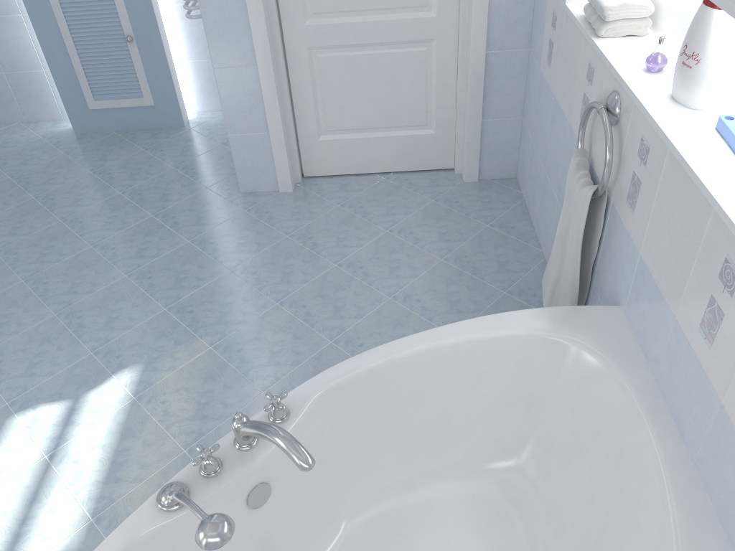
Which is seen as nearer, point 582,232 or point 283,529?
point 283,529

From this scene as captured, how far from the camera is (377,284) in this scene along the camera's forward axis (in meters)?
2.70

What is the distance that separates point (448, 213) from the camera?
3.07 metres

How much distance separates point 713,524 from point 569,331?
0.61 metres

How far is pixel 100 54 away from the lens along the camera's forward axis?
3.65 m

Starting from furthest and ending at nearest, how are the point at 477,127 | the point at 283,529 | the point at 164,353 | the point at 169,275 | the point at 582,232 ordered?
the point at 477,127
the point at 169,275
the point at 164,353
the point at 582,232
the point at 283,529

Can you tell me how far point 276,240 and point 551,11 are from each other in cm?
152

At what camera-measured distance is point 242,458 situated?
1552mm

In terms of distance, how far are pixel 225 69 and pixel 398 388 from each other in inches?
71.6

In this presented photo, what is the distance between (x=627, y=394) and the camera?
1.64 m

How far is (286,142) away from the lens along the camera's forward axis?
315 centimetres

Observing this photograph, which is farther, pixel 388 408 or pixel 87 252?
pixel 87 252

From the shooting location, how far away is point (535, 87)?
9.10ft

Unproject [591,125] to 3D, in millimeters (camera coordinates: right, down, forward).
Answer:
(726, -488, 2066)

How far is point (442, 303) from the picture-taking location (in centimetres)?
259

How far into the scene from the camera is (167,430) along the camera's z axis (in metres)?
2.18

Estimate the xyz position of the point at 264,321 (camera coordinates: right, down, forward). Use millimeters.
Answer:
(-415, 187, 2567)

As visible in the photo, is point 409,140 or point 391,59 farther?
point 409,140

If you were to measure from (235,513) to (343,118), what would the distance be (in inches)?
84.3

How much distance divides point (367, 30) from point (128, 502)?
7.14 ft

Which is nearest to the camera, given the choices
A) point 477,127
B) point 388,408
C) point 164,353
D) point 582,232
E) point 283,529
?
point 283,529

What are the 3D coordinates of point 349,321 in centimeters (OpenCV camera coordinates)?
(-7, 18, 254)

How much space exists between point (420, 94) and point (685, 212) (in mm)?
1875
